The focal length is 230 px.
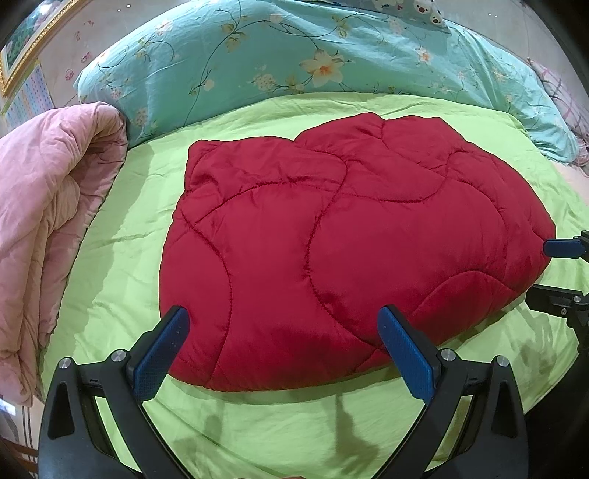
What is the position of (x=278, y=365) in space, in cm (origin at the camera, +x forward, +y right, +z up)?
(13.7, -0.4, -8.3)

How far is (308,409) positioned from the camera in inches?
6.25

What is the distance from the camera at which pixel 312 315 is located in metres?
0.140

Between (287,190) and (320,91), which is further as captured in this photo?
(320,91)

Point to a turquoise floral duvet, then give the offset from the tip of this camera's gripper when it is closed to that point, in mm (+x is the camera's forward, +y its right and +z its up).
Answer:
(295, 55), offset (256, 25, 452)

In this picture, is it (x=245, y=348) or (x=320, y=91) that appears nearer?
(x=245, y=348)

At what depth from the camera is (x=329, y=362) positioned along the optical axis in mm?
137

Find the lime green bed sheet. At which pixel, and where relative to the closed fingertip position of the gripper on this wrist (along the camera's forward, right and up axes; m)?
[122,236], offset (0.200, -0.288, 0.044)

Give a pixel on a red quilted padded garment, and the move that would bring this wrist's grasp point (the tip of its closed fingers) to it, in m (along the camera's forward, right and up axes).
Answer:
(331,251), offset (0.024, 0.033, 0.028)

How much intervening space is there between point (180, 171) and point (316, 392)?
43.8 cm

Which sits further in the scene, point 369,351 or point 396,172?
point 396,172

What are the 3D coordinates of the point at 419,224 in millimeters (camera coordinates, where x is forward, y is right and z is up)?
(150, 102, 13)

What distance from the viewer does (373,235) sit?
0.502 ft

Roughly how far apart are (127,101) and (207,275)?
0.560 meters

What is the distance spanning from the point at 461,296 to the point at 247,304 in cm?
15.9

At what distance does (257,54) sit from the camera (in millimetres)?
374

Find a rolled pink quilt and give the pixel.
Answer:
(44, 228)

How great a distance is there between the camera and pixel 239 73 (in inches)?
16.09

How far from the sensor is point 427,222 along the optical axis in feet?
0.488

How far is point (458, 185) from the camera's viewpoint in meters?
0.167

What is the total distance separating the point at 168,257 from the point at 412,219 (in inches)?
8.23
